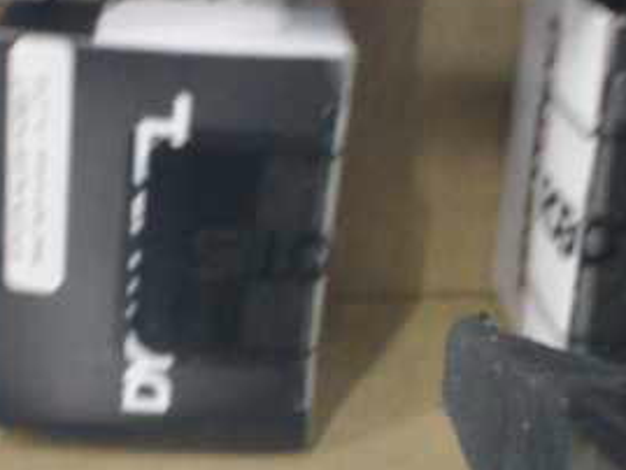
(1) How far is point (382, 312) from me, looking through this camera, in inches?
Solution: 10.2 in
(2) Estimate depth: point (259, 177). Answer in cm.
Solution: 20.1 cm
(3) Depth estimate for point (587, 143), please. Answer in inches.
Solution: 8.1 in
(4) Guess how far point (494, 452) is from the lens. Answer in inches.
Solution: 5.8 in
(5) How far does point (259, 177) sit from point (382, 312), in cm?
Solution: 6.5 cm
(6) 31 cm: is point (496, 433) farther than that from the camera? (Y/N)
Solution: N
